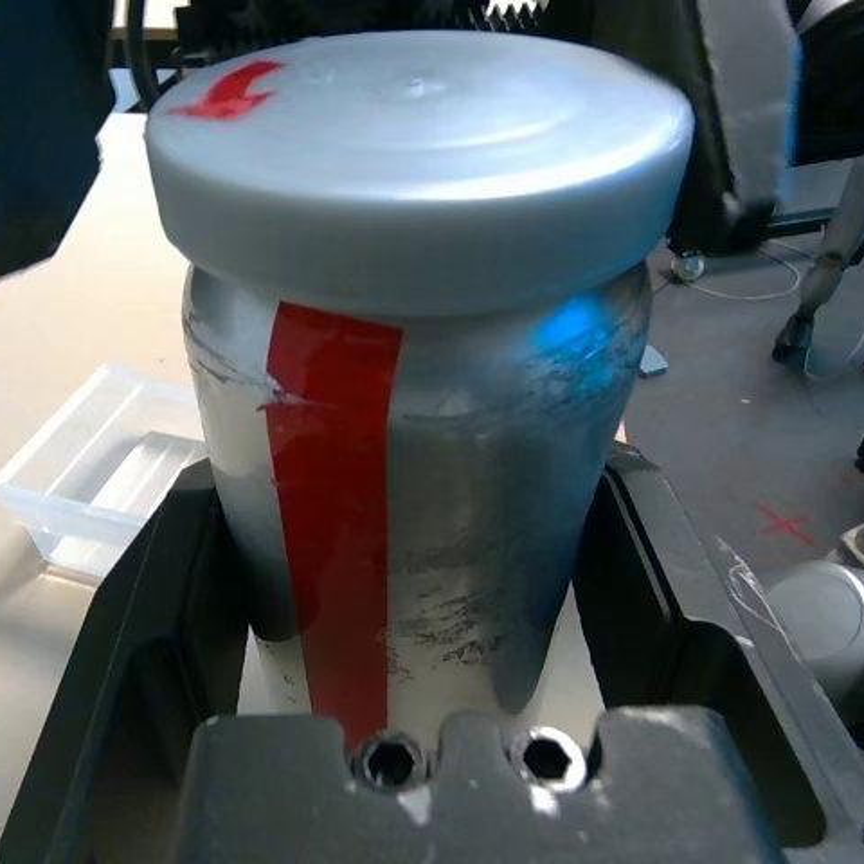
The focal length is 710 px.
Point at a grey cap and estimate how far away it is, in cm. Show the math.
Location: (431, 171)
Edge pixels: (153, 172), (683, 172)
Span in the image = 683 - 153 = 530 px
Real span ≈ 5.2 cm
Depth = focal length · real span / span in the image = 710 · 5.2 / 530 = 7.0 cm
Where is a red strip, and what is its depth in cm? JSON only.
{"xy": [330, 360], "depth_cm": 7.4}
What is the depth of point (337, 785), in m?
0.063
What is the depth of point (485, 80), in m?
0.081
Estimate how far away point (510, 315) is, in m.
0.071
